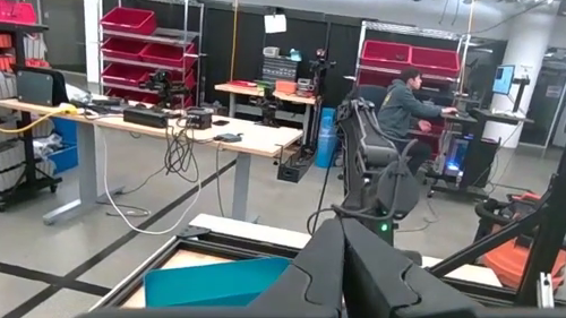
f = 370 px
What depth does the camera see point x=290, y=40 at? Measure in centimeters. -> 523.2 centimeters
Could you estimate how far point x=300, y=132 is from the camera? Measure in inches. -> 102.4 inches
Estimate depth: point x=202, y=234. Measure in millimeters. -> 871 millimeters
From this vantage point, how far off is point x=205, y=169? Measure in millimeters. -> 3927 millimeters
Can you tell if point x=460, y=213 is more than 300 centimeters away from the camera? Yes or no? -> yes
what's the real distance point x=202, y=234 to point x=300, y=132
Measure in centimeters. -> 179.5 centimeters
